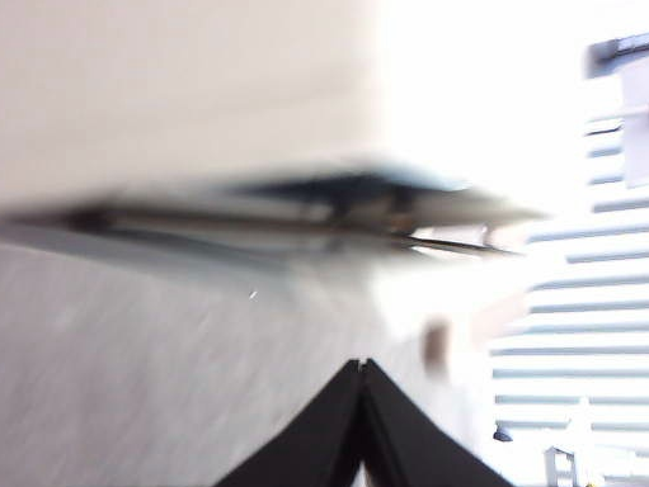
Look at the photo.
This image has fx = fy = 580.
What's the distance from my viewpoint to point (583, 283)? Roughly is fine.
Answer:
Its depth is about 94 centimeters.
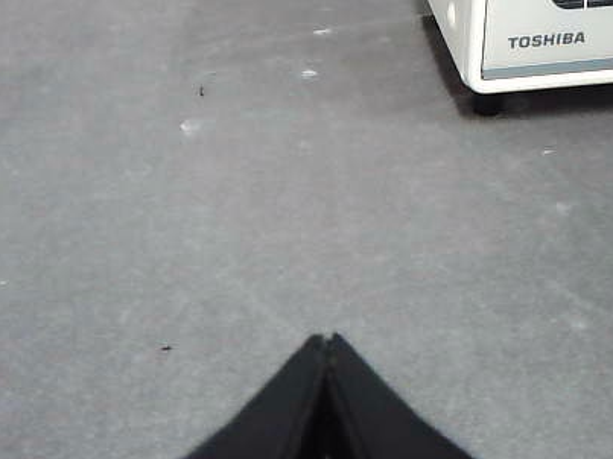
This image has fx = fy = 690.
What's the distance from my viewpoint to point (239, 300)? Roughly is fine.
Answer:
Its depth is about 30 centimeters.
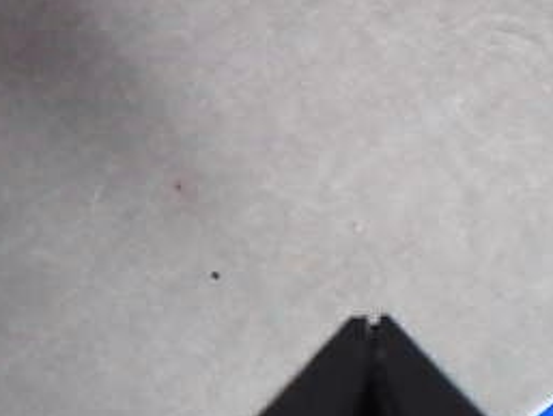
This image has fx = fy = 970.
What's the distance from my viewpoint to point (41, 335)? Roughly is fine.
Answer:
Its depth is about 36 centimeters.
